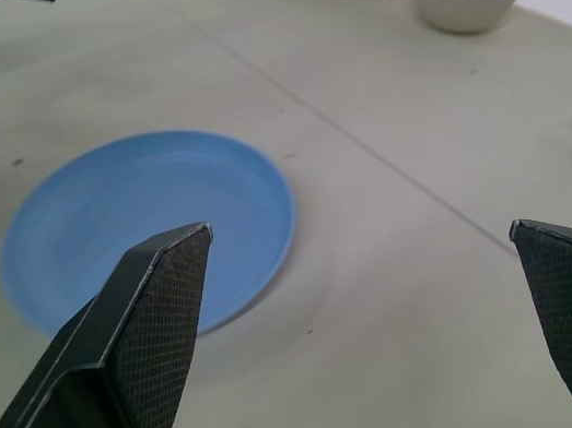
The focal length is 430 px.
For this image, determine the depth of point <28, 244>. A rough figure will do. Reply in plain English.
The camera is separated from point <28, 244> by 12 inches.

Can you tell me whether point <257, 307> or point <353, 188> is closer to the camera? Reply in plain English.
Out of point <257, 307> and point <353, 188>, closest to the camera is point <257, 307>.

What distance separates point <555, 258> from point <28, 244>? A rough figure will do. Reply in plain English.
The distance separating point <555, 258> and point <28, 244> is roughly 12 inches.

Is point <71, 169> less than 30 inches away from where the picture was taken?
yep

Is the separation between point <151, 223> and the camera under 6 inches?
nope

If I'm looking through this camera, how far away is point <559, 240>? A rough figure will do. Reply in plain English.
From where the picture was taken, point <559, 240> is about 3 inches away.

